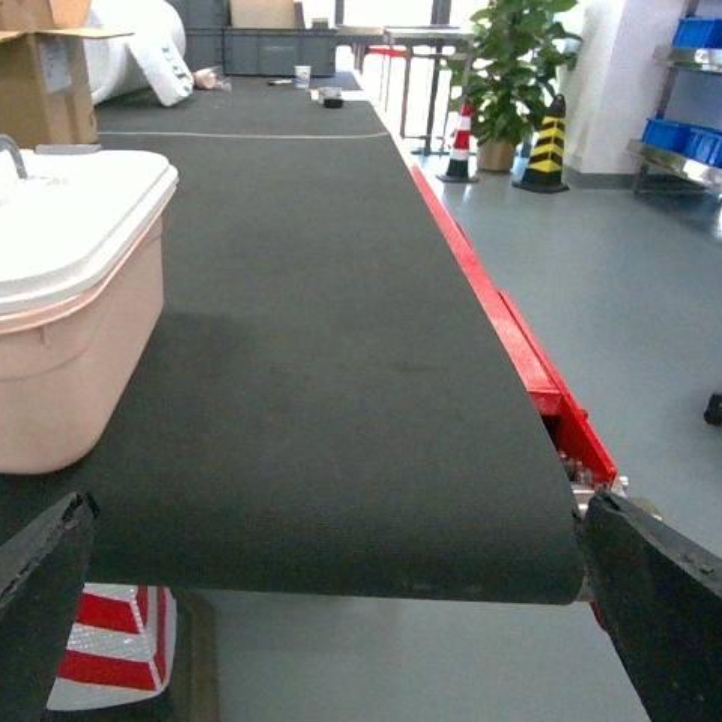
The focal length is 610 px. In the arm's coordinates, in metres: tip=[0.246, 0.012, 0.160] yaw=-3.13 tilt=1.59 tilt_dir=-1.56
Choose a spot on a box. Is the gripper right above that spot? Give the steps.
Box: at (0, 361)
Spot straight below the gripper: below the image
Gap right in the image ≈ -0.177 m
Gap up in the image ≈ 0.232 m
Image right, in the arm's axes = (cos(yaw), sin(yaw)) = (cos(-3.13), sin(-3.13)) = (-1.000, -0.012)
Image up, in the arm's axes = (-sin(yaw), cos(yaw)) = (0.012, -1.000)
Move = gap right × image right + gap up × image up = -0.177 × (-1.000, -0.012) + 0.232 × (0.012, -1.000) = (0.180, -0.230) m
Target = tip + move = (0.246, 0.012) + (0.180, -0.230) = (0.426, -0.218) m
Length of the move = √(0.180² + (-0.230)²) = 0.292 m
Lined up (within 0.02 m)? 0.292 ≥ 0.02, so no
